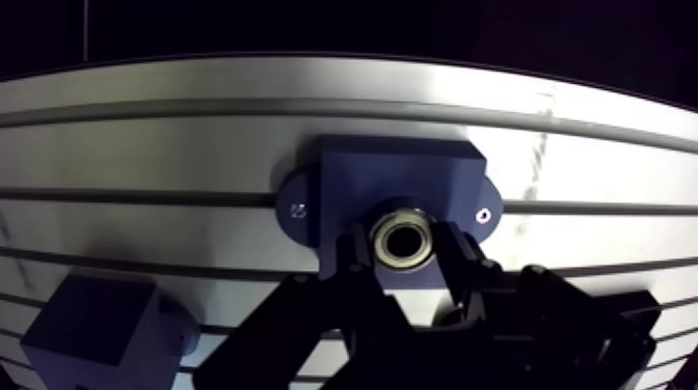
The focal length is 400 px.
Operator: Could you estimate how far pixel (441, 319) is from the camera, in mm? Just the number.
Robot: 248
Operator: depth from camera for the blue plastic block housing at (353, 182)
Give it in mm. Just the number.
Robot: 174
Operator: Which is the more faraway one, pixel (519, 78) or pixel (603, 199)?
Robot: pixel (603, 199)
Operator: How far from the camera would you say pixel (39, 196) is, in mm? Just the number.
Robot: 205
Operator: What depth does the camera see pixel (52, 372) at, in mm? Just the number.
Robot: 179
